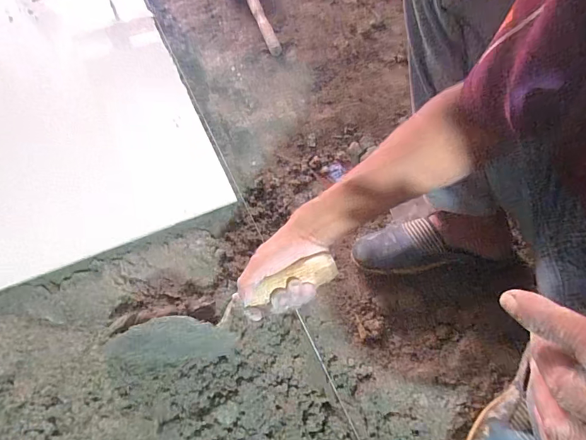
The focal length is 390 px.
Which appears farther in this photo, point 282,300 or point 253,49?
point 253,49

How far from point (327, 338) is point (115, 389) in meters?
0.285

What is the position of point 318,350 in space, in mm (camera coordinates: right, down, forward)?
(36, 183, 552)

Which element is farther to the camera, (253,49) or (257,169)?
(253,49)

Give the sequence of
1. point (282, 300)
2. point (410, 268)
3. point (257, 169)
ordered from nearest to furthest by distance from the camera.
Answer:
point (282, 300) → point (410, 268) → point (257, 169)

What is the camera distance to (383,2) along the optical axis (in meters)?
0.997

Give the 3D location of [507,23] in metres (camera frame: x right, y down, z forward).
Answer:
(0.148, -0.136, 0.269)

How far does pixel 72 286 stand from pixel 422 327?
0.514 meters

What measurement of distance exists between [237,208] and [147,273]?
0.547 feet

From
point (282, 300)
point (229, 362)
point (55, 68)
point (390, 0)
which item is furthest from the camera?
point (390, 0)

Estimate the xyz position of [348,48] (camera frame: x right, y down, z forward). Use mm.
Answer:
(125, -385, 884)

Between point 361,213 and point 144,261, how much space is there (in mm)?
344

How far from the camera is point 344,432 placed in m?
0.463

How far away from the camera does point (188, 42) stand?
2.920 feet

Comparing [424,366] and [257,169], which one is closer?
[424,366]

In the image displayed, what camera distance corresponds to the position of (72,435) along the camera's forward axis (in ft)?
1.564

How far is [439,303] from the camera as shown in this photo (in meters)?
0.589

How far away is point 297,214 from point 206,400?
25.4 cm

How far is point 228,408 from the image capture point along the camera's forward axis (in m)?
0.468

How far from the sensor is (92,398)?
1.642 ft

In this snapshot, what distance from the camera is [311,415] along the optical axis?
1.558ft

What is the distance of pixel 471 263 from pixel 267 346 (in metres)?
0.341

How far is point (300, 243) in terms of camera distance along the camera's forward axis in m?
0.463
